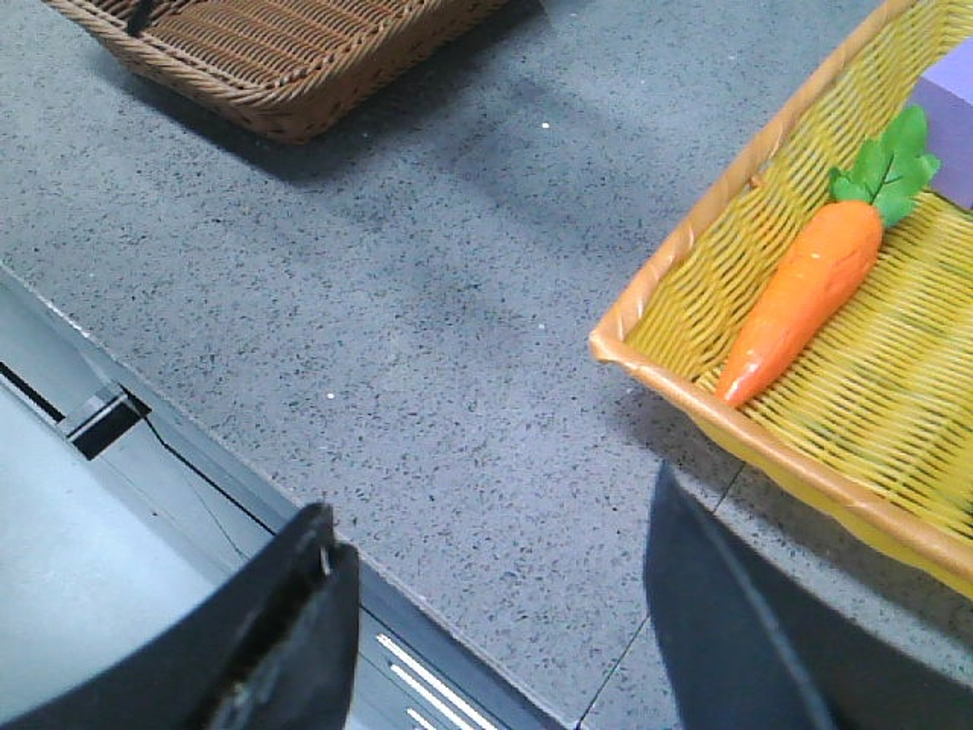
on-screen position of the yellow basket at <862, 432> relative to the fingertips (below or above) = above
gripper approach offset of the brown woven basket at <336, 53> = 36.3 centimetres
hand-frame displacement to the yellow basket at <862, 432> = 16.9 centimetres to the right / 8.6 centimetres down / 21.1 centimetres forward
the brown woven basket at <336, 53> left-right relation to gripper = left
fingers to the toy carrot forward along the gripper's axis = 25.8 centimetres
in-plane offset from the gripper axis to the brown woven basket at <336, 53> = 8.9 centimetres to the left / 7.7 centimetres up
